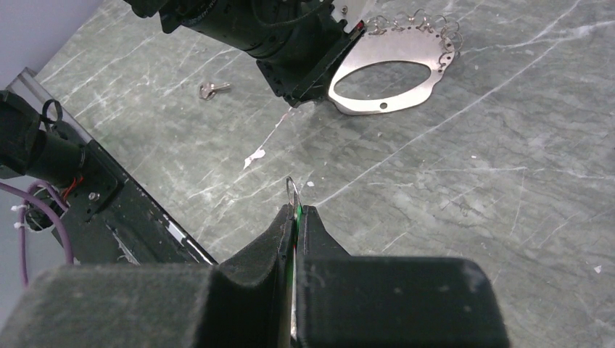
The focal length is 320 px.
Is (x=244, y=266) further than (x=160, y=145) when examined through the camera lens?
No

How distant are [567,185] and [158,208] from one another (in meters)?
0.453

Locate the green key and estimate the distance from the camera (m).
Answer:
(296,216), 0.125 m

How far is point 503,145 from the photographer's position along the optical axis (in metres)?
0.313

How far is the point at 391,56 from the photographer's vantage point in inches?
15.05

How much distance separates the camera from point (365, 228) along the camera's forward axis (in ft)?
1.058

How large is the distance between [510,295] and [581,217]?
0.307ft

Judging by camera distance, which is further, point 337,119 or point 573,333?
point 337,119

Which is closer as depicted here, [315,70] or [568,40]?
[315,70]

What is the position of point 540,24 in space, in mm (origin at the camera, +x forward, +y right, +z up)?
(345, 252, 164)

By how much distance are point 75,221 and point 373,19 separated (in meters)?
0.487

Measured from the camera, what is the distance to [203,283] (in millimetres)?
32

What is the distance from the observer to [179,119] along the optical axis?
0.446 meters

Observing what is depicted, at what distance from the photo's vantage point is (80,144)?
466 millimetres

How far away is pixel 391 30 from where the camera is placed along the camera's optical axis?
39.5 cm

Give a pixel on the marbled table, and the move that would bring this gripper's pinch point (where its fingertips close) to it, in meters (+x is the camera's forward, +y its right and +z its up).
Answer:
[471, 217], offset (0.149, 0.157, -0.024)

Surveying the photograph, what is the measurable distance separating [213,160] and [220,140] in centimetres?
2.9

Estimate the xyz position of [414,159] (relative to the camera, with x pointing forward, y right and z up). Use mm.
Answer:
(333, 107, 14)

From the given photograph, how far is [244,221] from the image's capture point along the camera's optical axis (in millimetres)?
363
